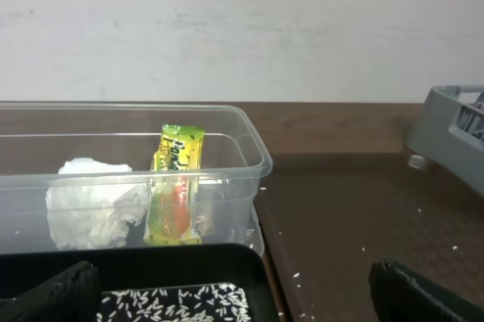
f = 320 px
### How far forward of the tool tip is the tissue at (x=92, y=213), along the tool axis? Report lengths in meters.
0.129m.

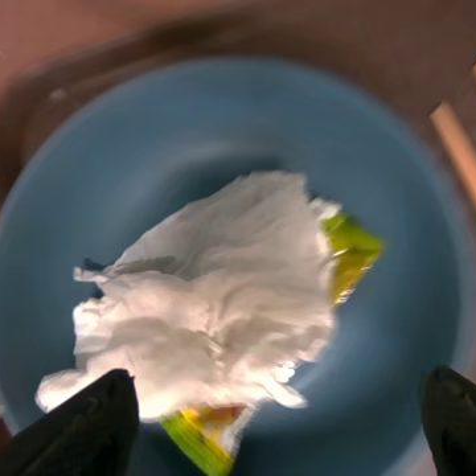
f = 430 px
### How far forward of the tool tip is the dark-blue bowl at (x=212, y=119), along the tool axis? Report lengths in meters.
0.149m.

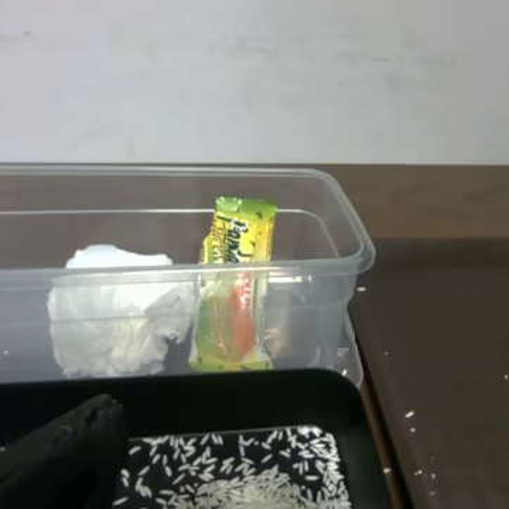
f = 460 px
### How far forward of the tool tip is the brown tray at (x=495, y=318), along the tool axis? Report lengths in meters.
0.246m.

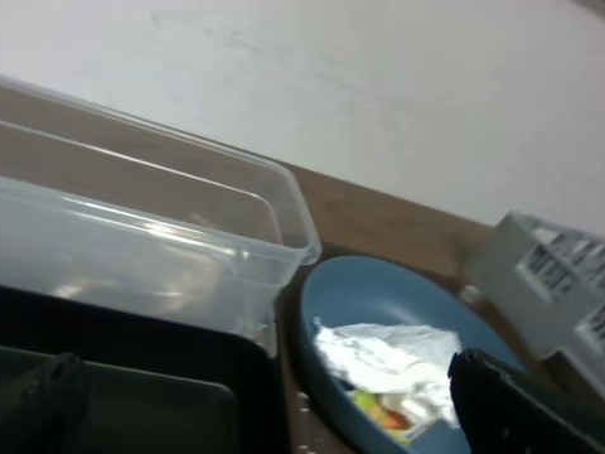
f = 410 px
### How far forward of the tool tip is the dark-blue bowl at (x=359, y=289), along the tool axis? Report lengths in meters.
0.251m.

